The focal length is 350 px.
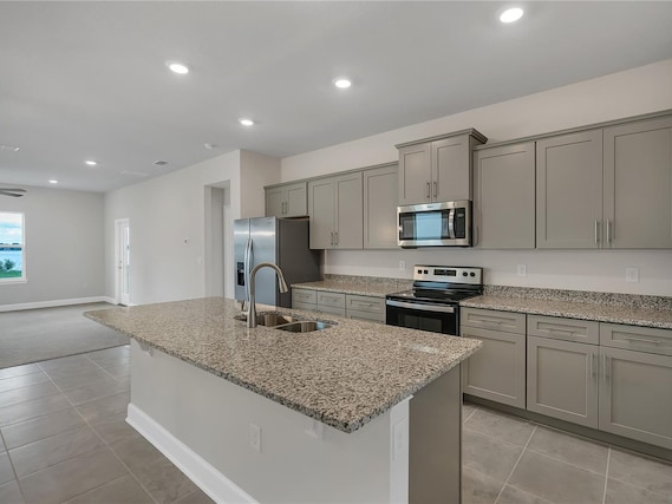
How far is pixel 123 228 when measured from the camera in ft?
27.2

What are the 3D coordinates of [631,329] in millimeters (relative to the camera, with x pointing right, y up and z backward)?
(1873, -494, -2155)

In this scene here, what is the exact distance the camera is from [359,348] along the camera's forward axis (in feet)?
5.15

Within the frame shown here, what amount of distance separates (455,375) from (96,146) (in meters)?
5.27

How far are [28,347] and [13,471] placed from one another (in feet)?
11.4

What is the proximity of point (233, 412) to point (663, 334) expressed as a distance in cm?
252

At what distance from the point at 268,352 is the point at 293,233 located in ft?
9.63

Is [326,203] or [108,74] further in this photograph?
[326,203]

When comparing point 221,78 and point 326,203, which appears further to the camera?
point 326,203

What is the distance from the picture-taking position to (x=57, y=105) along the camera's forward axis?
341 centimetres

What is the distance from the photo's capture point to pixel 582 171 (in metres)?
2.55

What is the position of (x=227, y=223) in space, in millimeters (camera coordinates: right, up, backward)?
(-1773, 466, -5876)

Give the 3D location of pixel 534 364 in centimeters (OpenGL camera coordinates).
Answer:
(146, -82, -252)

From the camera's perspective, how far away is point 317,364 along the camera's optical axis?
4.47 ft

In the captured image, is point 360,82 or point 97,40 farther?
point 360,82

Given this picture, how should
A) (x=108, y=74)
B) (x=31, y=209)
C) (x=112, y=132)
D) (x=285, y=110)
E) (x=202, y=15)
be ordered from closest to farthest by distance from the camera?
1. (x=202, y=15)
2. (x=108, y=74)
3. (x=285, y=110)
4. (x=112, y=132)
5. (x=31, y=209)

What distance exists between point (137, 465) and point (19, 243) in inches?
310

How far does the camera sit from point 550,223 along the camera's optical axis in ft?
8.86

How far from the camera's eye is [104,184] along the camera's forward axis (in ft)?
24.9

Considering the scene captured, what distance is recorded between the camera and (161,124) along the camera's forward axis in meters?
3.89

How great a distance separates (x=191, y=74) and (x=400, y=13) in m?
1.67

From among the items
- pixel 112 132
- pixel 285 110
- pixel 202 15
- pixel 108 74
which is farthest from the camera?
pixel 112 132

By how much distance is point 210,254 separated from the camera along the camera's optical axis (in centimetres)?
566
